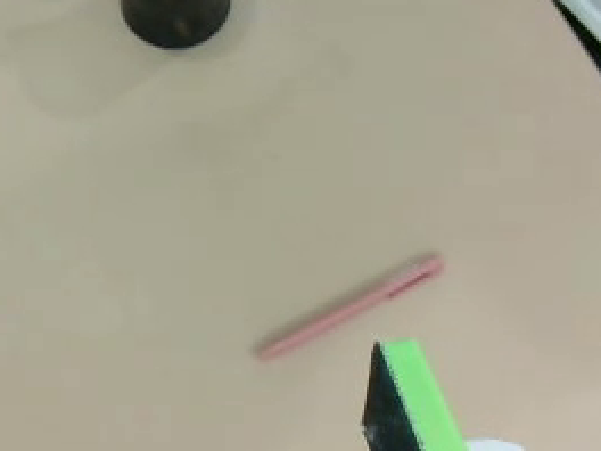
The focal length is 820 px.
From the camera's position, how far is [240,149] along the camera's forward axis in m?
0.575

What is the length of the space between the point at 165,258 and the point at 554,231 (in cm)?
27.8

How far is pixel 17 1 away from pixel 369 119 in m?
0.279

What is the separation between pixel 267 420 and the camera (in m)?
0.532

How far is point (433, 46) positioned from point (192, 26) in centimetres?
18.3

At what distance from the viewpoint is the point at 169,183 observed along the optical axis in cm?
56.3

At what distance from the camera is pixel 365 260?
56.5 cm

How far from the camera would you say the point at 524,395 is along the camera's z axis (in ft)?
1.819

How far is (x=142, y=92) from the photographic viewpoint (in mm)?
577

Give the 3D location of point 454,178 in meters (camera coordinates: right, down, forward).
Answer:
(0.110, -0.031, 0.587)

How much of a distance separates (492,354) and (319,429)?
0.129 meters

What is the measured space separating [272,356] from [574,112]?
11.49 inches

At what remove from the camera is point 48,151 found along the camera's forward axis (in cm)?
55.9

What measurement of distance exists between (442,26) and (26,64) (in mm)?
315

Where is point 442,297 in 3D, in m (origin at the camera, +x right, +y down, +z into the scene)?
(0.098, 0.050, 0.565)

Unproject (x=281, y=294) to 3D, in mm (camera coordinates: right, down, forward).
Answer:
(-12, 46, 553)

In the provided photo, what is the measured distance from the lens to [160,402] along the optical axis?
1.727ft

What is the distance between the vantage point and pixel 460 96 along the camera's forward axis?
23.71 inches

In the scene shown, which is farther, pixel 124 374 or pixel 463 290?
pixel 463 290
